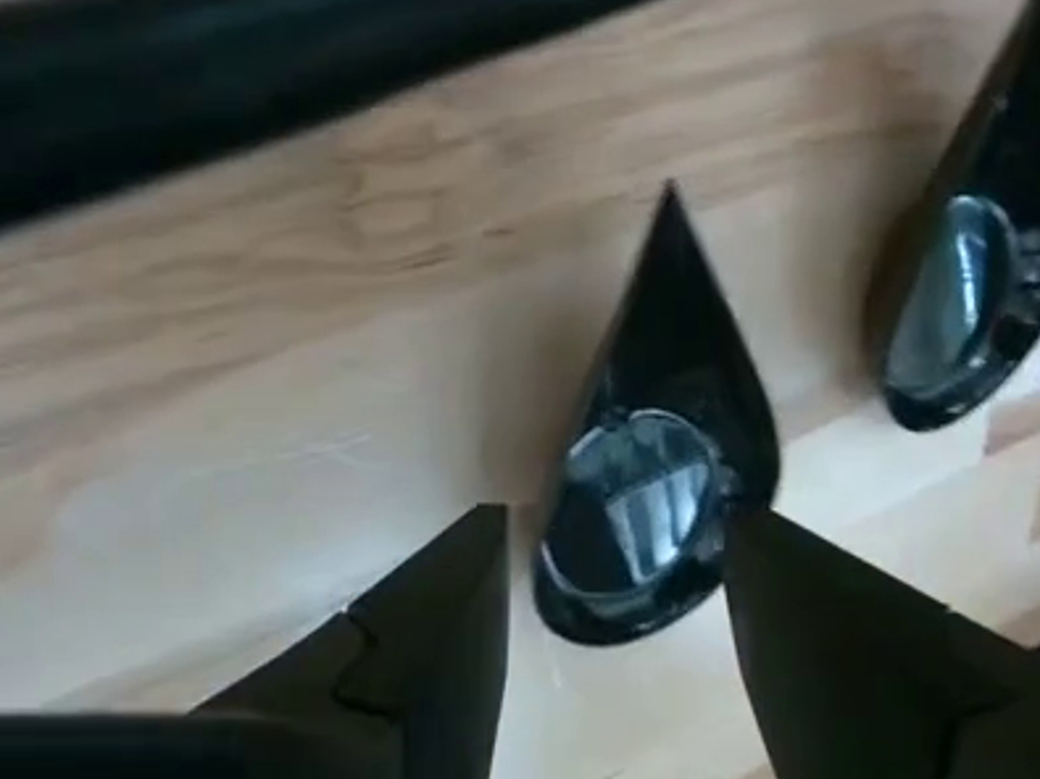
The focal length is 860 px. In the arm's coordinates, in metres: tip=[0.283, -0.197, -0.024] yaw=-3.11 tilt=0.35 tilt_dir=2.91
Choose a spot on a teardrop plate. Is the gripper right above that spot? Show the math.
Teardrop plate: pixel (649, 456)
Going straight down, the gripper lands at: (557, 458)
Gap right in the picture ~ 0.016 m
Gap up in the picture ~ -0.004 m
Picture right, in the arm's axes = (cos(yaw), sin(yaw)) = (cos(-3.11), sin(-3.11)) = (-1.000, -0.032)
Picture up, in the arm's axes = (-sin(yaw), cos(yaw)) = (0.032, -1.000)
Move = gap right * picture right + gap up * picture up = 0.016 * (-1.000, -0.032) + (-0.004) * (0.032, -1.000) = (-0.016, 0.003) m
New position = tip + move = (0.283, -0.197) + (-0.016, 0.003) = (0.267, -0.194) m
Distance to move = sqrt((-0.016)**2 + 0.003**2) = 0.016 m
Lined up (within 0.02 m)? 0.016 < 0.02, so yes
